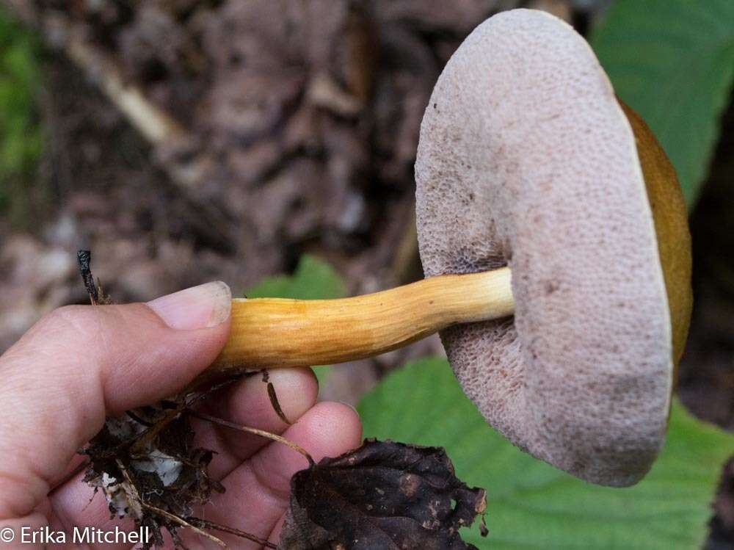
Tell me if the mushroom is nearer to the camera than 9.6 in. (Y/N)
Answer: Y
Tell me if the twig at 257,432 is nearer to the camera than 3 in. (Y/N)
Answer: N
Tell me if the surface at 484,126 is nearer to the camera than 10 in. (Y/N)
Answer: Y
